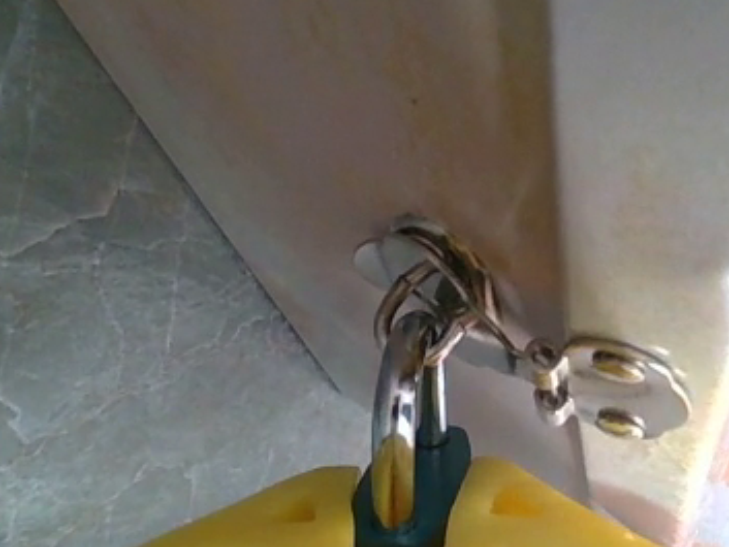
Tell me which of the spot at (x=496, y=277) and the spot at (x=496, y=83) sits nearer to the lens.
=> The spot at (x=496, y=83)
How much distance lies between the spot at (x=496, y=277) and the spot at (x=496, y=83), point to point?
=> 2.9 cm
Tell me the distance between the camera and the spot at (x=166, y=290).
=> 13.7 cm
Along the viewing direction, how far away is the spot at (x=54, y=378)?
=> 12.5 cm
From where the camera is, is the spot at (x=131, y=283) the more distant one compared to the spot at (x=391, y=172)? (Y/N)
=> Y
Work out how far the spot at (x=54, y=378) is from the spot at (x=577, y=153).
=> 9.4 cm
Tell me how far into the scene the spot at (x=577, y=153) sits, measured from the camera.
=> 5.9 cm
